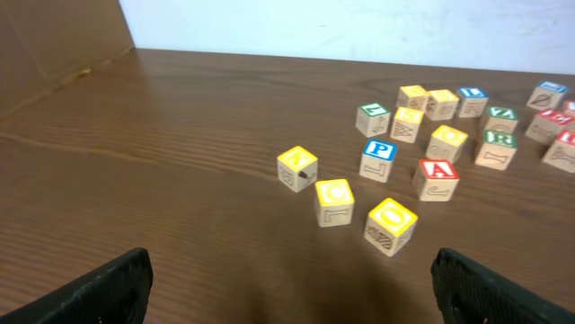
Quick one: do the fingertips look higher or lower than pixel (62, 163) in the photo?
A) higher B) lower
B
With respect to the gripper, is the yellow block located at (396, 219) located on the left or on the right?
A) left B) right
B
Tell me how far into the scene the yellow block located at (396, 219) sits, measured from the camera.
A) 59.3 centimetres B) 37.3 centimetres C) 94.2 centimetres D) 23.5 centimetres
D
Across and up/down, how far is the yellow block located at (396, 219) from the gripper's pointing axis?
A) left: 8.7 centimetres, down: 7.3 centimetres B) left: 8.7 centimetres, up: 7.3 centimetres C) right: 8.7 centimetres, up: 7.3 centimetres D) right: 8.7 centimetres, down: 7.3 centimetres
D
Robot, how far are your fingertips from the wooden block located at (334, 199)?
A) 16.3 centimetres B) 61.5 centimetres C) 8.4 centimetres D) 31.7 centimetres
A
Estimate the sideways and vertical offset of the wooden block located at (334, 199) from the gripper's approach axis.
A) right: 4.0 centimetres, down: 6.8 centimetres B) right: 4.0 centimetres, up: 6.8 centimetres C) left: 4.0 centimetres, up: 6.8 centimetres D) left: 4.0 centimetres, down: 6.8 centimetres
A
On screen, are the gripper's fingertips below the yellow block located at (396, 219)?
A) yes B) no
A
